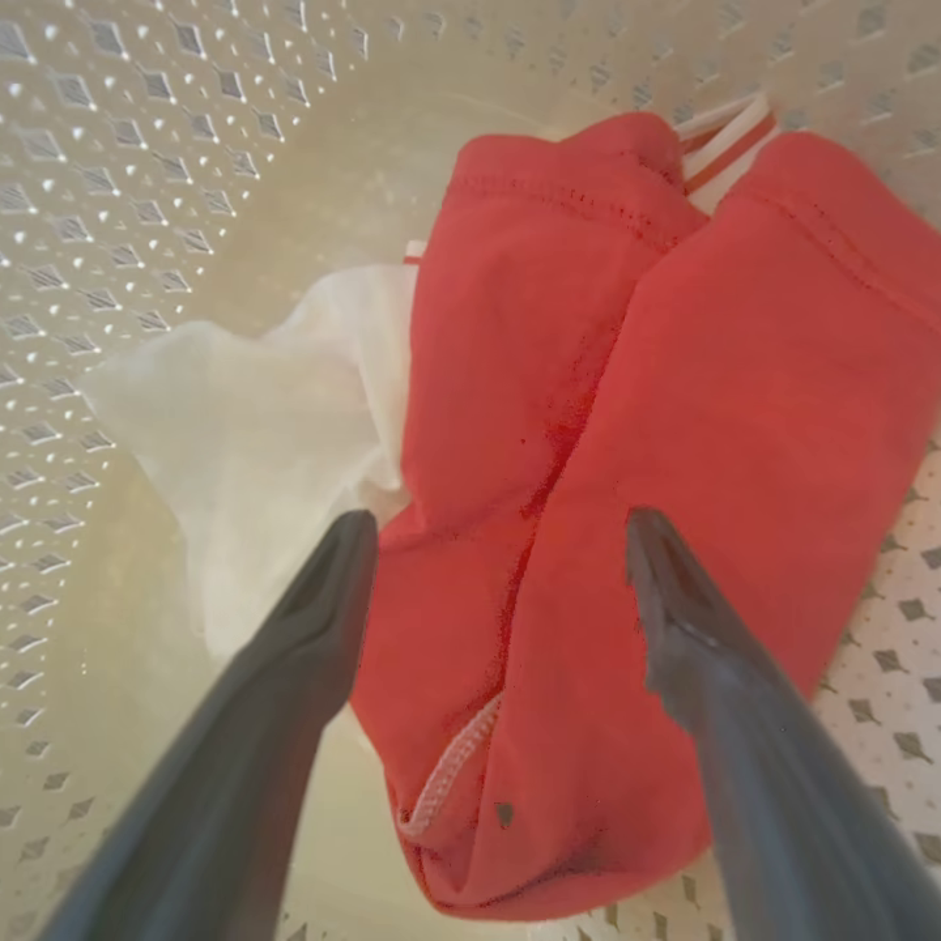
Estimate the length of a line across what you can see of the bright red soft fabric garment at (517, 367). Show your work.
True span ≈ 14.6 cm
Endpoints: (381, 757), (604, 122)
Span in the image = √((604 - 381)² + (757 - 122)²) = 673 px
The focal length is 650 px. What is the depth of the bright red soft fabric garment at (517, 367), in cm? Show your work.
Depth = focal length × true span / span in the image = 650 × 14.6 / 673 = 14.1 cm
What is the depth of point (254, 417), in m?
0.171
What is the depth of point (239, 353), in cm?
16.7
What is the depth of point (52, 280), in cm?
14.0
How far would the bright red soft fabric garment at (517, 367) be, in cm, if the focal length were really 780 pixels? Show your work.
Depth = focal length × true span / span in the image = 780 × 14.6 / 673 = 16.9 cm
